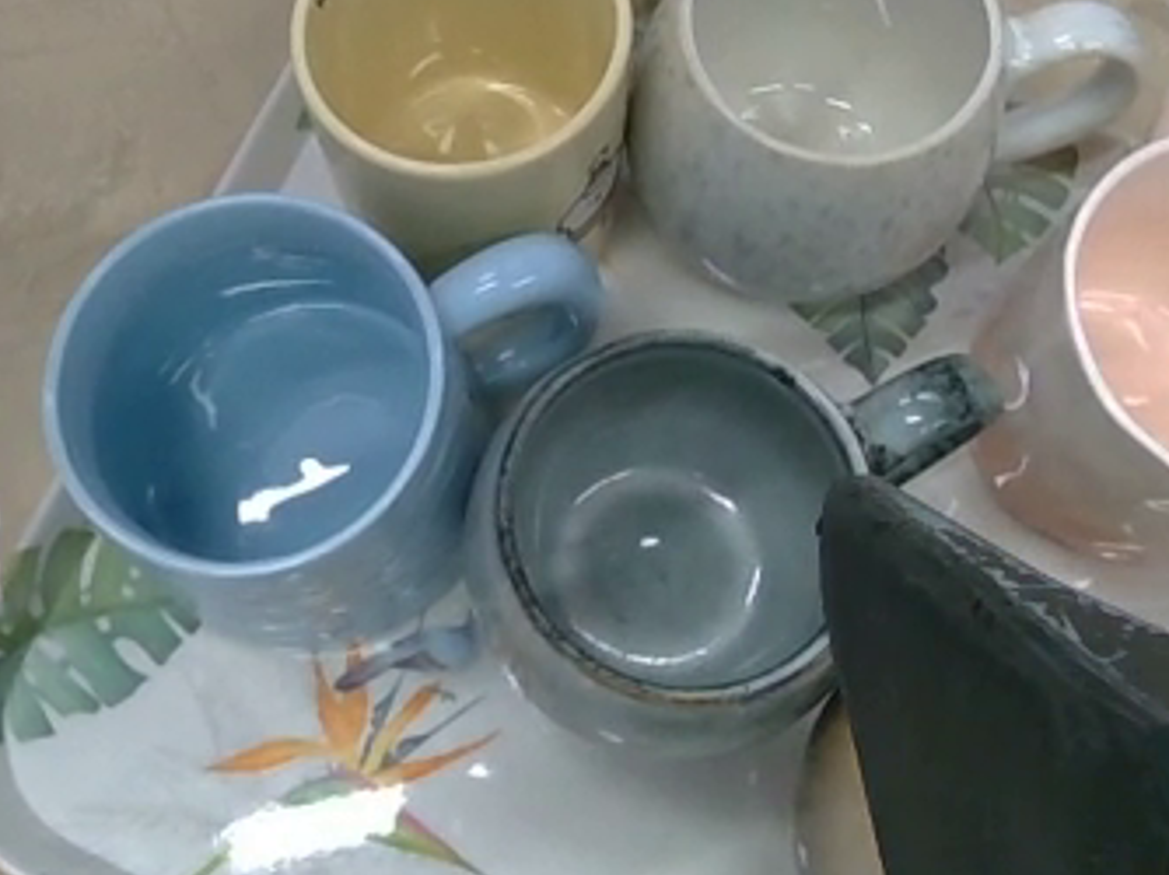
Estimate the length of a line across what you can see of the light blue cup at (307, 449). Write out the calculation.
Real size ≈ 10.8 cm
Edges: (278, 646), (342, 213)
Size in pixels = √((342 - 278)² + (646 - 213)²) = 438 px
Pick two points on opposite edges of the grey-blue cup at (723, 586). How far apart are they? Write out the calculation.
Real size ≈ 8.6 cm
Edges: (708, 751), (745, 346)
Size in pixels = √((745 - 708)² + (751 - 346)²) = 407 px
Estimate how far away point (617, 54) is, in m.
0.31
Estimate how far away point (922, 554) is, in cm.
12.0
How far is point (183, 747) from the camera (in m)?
0.36
